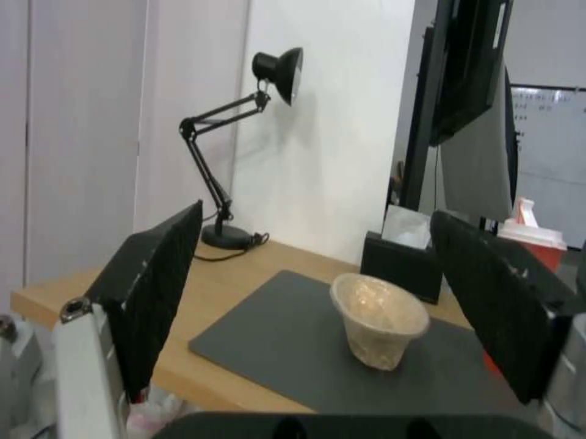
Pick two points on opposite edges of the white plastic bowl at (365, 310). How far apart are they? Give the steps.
Real span: about 14.0 cm
Endpoints: (333, 283), (407, 345)
Apparent span = sqrt((407 - 333)^2 + (345 - 283)^2) = 97 px
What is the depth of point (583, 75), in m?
2.37
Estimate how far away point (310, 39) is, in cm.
97.0
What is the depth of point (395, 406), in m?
0.37
